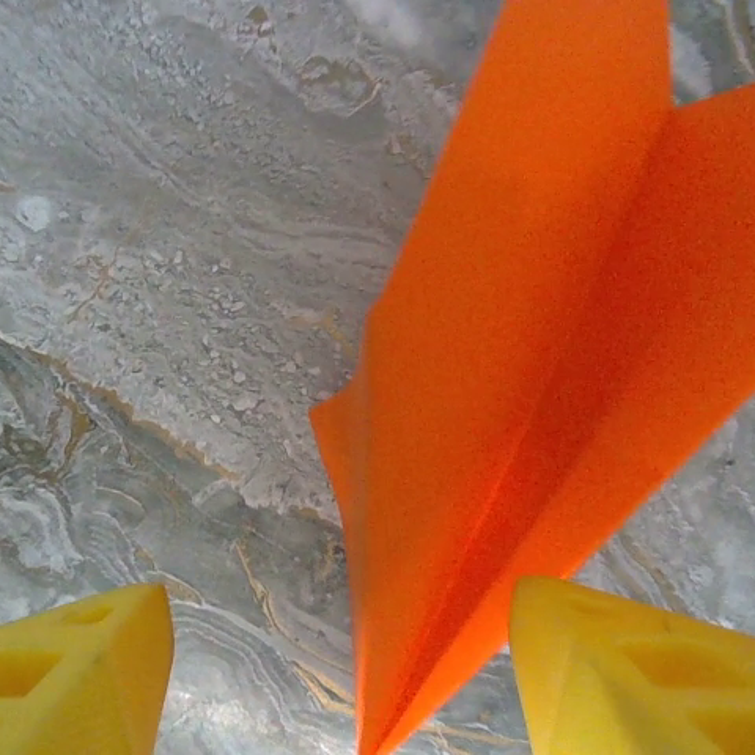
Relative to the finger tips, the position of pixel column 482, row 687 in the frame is lower.
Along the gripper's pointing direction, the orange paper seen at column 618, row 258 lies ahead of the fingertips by 0.089 metres.
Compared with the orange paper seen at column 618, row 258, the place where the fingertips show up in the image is lower.
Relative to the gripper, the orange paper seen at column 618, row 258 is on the right.
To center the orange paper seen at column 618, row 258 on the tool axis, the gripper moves 0.074 metres right and 0.032 metres up.
